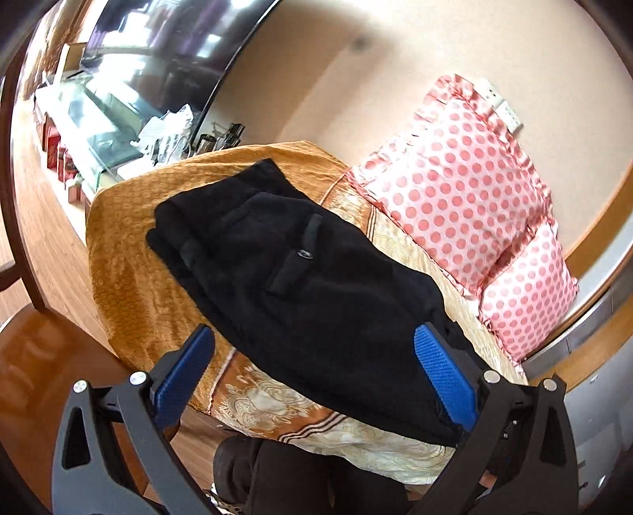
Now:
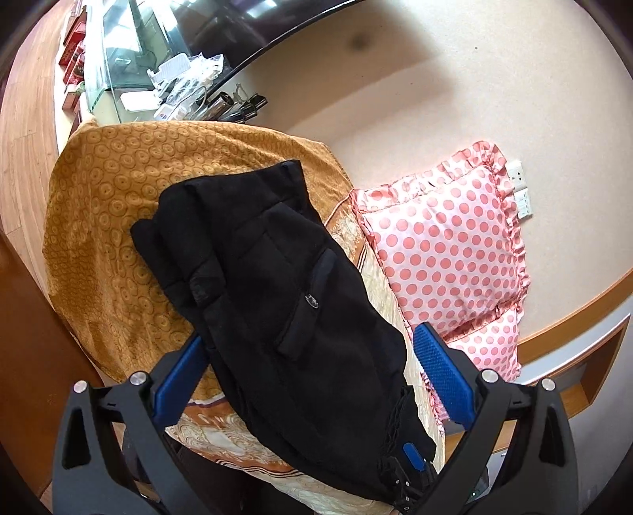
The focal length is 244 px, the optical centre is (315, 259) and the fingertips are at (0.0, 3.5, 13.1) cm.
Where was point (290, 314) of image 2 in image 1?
[278, 263]
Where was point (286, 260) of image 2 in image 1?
[272, 229]
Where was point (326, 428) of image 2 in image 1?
[344, 360]
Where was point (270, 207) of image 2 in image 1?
[250, 197]
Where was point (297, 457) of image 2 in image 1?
[317, 392]
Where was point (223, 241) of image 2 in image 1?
[201, 225]
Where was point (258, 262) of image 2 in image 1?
[242, 234]
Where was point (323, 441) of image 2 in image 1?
[341, 373]
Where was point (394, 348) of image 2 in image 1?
[425, 291]
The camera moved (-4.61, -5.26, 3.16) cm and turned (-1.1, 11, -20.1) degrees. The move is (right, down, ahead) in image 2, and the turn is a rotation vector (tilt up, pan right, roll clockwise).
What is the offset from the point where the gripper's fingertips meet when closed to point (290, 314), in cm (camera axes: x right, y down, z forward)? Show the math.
Same point in image 1: (278, 263)
Lens distortion: small
Corrected for the turn = (278, 263) rotated by (1.1, -11, 20.1) degrees = (231, 236)
Parallax in y = 236 - 314 = -78 px
Pixels from centre = 236 - 259 = -23 px
Depth = (focal length * move down - pixels from centre * move ahead) / parallax = (244 * (-5.26) - (-23) * 3.16) / (-78) = (-1283.44 - (-72.68)) / (-78) = -1210.76 / (-78) = 15.5 cm
Right of the camera = (x - centre x) * depth / focal length = (290 - 315) * 15.5 / 244 = -1.6 cm
Down from the camera = (y - centre y) * depth / focal length = (314 - 259) * 15.5 / 244 = 3.5 cm
From the fingertips = (right, down, depth) - fingertips = (-1.6, 3.5, 15.5) - (0.0, 3.5, 13.1) = (-1.6, 0.0, 2.4) cm
If I closed now, would that point be between the fingertips? no
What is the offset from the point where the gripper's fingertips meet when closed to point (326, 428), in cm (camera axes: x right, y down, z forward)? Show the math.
Same point in image 1: (344, 360)
Lens distortion: too large to triangulate
Depth: about 14.9 cm
Right of the camera: about 0.8 cm
Down from the camera: about 12.5 cm
From the fingertips = (right, down, depth) - fingertips = (0.8, 12.5, 14.9) - (0.0, 3.5, 13.1) = (0.8, 9.0, 1.8) cm
If I closed now, would that point be between the fingertips? no
